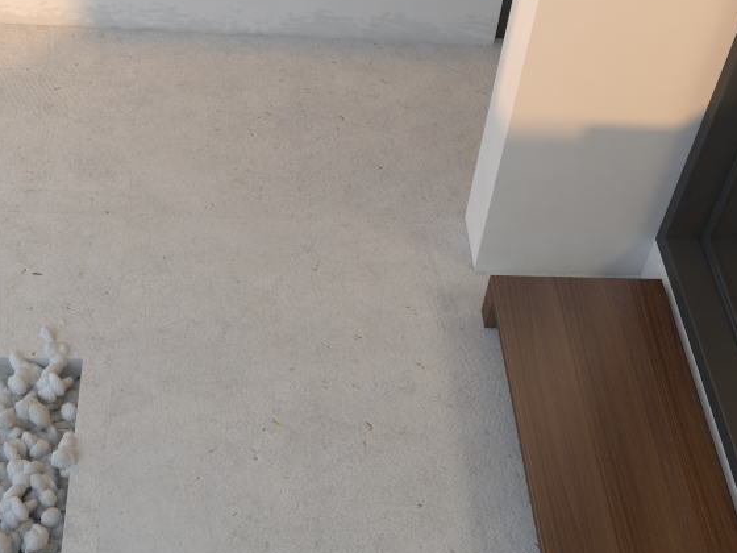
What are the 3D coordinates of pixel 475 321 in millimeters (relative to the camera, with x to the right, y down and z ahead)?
(216, 92, 2345)

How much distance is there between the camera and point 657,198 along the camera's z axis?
2.35 metres

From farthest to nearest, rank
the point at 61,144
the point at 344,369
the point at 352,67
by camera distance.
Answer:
the point at 352,67 > the point at 61,144 > the point at 344,369

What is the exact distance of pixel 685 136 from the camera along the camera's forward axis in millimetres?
2241

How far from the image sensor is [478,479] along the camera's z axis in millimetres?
2064

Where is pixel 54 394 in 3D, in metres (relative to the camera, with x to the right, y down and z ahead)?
(-0.57, 0.21, 2.11)

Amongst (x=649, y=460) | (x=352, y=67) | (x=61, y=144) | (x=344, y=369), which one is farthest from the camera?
(x=352, y=67)

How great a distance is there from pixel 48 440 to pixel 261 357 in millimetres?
425

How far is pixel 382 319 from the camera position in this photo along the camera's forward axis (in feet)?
7.63

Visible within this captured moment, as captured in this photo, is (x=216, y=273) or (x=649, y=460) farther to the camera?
(x=216, y=273)

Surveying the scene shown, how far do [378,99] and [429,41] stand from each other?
0.94 ft

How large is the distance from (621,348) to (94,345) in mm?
998

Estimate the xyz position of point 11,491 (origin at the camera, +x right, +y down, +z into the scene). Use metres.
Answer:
(-0.61, 0.36, 1.94)

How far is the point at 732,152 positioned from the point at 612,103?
257mm

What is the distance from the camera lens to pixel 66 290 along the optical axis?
2293mm

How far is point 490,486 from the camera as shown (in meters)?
2.06

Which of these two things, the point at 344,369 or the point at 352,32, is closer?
the point at 344,369

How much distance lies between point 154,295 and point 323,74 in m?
0.84

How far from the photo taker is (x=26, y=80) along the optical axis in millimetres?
2753

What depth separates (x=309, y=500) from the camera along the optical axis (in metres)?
1.99

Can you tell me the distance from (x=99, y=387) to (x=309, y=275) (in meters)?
0.50

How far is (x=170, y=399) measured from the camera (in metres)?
2.12

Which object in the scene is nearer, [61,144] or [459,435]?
[459,435]
